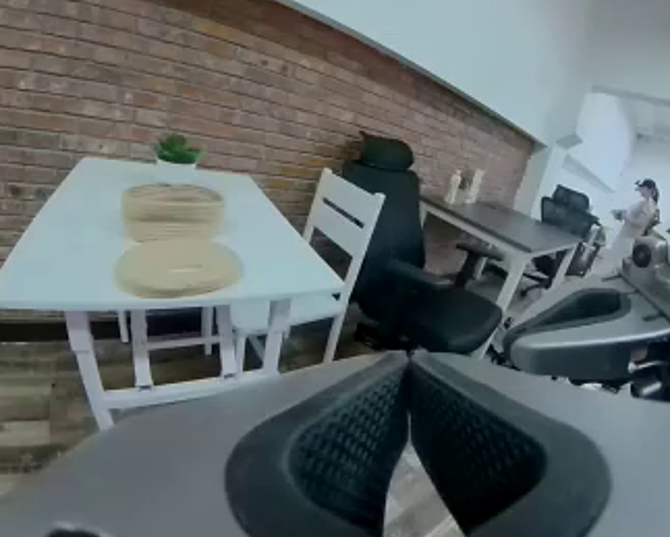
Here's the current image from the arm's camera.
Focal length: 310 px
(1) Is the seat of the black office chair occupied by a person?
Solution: No, it's empty.
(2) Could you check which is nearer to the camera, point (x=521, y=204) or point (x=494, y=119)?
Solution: Point (x=494, y=119)
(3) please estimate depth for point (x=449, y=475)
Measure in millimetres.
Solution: About 93 millimetres
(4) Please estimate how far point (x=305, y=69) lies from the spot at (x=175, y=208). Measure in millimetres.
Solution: About 908 millimetres
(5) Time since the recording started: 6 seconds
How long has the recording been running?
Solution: The recording has been running for 6 seconds.
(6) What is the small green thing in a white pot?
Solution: A potted plant.
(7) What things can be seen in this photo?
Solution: There are tables, a white chair, black office chairs, a small potted plant, a woven basket with a round tan piece in front, a brick wall, a person in the background and the gripper's dark fingers.
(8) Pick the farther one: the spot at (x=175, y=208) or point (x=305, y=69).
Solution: Point (x=305, y=69)
